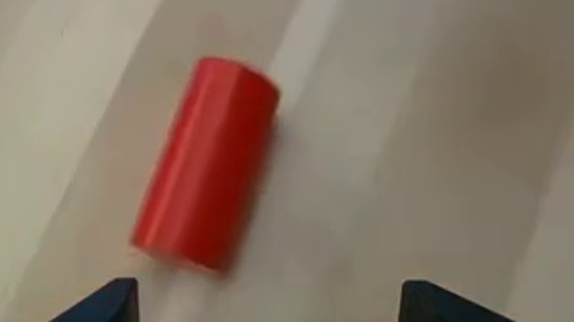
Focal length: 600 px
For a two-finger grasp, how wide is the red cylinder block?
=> around 3.0 cm
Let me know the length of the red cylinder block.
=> around 6.0 cm
